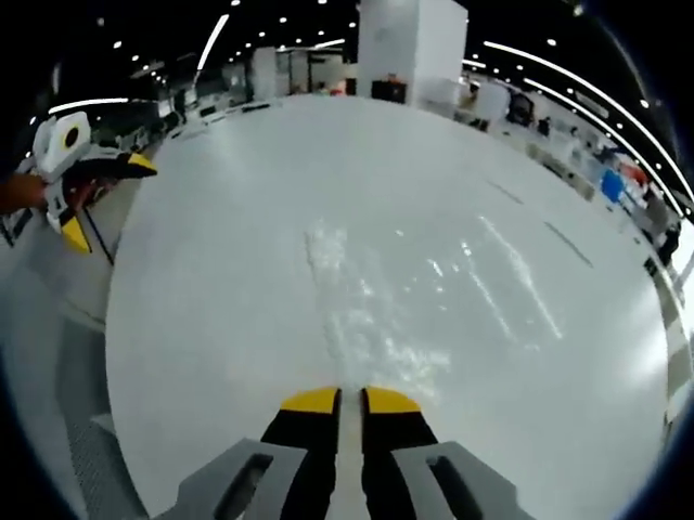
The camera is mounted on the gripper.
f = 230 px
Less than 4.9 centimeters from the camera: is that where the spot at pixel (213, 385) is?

nope

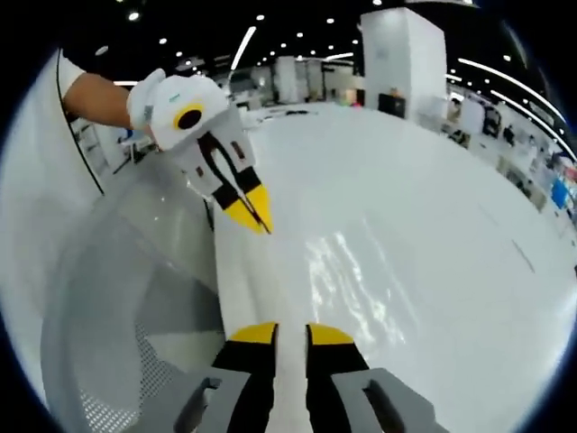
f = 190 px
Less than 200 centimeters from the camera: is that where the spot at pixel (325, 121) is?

yep

